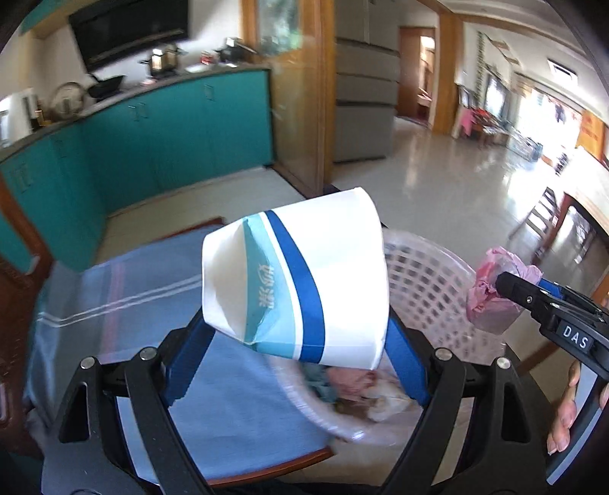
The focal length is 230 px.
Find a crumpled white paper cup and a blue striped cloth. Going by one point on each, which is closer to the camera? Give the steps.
Crumpled white paper cup: at (301, 282), depth ~ 9.9 cm
Blue striped cloth: at (133, 305), depth ~ 28.5 cm
Depths: 9.9 < 28.5
Closer: crumpled white paper cup
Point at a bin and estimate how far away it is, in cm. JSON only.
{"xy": [426, 278], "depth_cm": 31.9}
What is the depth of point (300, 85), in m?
1.015
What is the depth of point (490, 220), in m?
1.254
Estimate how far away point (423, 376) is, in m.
0.061
